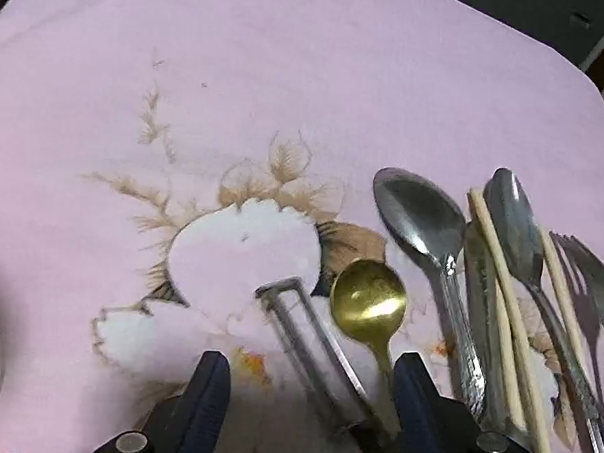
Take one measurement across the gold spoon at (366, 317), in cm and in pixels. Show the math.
Real size ≈ 2.6 cm
Endpoints: (330, 308), (401, 326)
Apparent size = √((401 − 330)² + (326 − 308)²) = 73 px
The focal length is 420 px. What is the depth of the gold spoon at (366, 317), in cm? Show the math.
Depth = focal length × real size / apparent size = 420 × 2.6 / 73 = 15.0 cm
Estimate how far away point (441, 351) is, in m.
0.150
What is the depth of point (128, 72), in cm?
17.1
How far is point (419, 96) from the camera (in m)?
0.216
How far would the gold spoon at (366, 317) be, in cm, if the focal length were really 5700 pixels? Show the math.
Depth = focal length × real size / apparent size = 5700 × 2.6 / 73 = 203.0 cm
